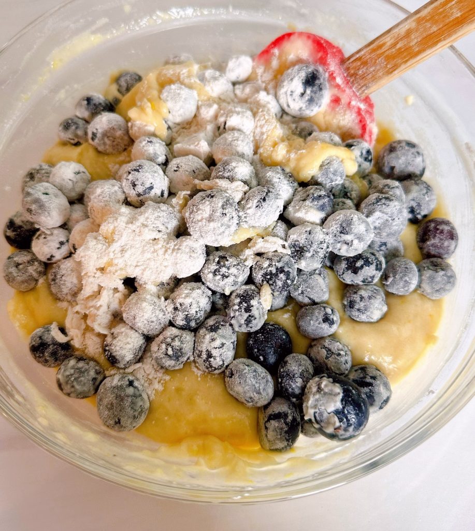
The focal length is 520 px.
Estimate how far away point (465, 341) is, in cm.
15.4
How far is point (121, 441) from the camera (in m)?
0.139
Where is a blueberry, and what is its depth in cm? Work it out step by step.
Location: (335, 406)
Endpoints: (308, 382), (361, 430)
Size in pixels = sqrt((361 - 308)**2 + (430 - 382)**2) = 72 px
Physical size ~ 1.8 cm
Depth = focal length * physical size / size in pixels = 520 * 1.8 / 72 = 13.0 cm
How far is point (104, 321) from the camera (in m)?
0.140
